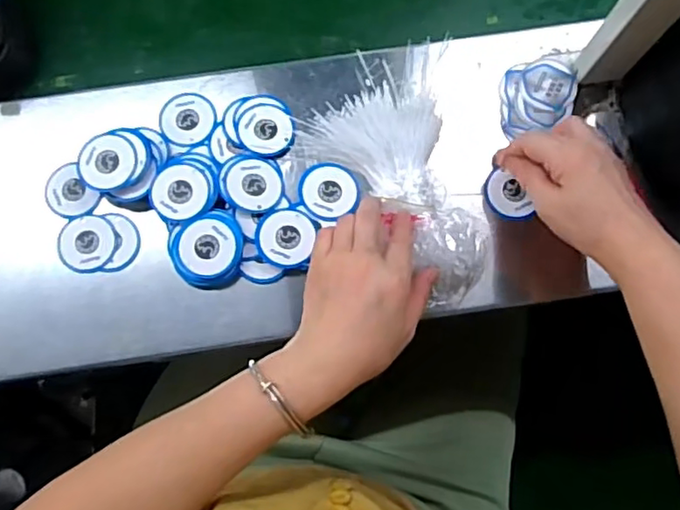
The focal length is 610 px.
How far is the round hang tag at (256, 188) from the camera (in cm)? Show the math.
Edges: (220, 184), (284, 184)
True size: about 5.2 cm
Apparent size = 284 - 220 = 64 px
Depth = focal length * true size / apparent size = 610 * 5.2 / 64 = 49.6 cm
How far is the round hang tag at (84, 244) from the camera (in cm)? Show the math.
Edges: (57, 242), (118, 242)
True size: about 5.0 cm
Apparent size = 118 - 57 = 61 px
Depth = focal length * true size / apparent size = 610 * 5.0 / 61 = 50.0 cm
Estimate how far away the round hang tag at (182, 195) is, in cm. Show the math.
Edges: (149, 195), (215, 195)
True size: about 5.3 cm
Apparent size = 215 - 149 = 66 px
Depth = focal length * true size / apparent size = 610 * 5.3 / 66 = 49.0 cm
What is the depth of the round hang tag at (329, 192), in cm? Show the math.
Edges: (297, 192), (361, 192)
True size: about 5.3 cm
Apparent size = 361 - 297 = 64 px
Depth = focal length * true size / apparent size = 610 * 5.3 / 64 = 50.5 cm
